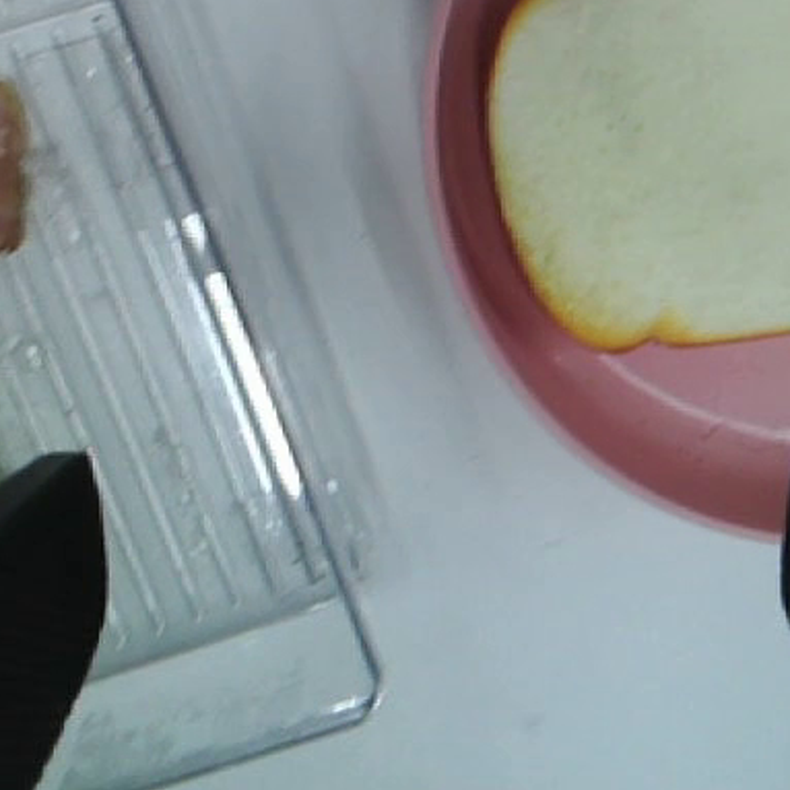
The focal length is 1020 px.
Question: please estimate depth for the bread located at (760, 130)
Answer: 9.7 inches.

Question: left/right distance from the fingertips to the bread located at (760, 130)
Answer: Right: 3.1 inches.

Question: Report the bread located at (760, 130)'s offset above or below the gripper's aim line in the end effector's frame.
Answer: Up: 0.5 inches.

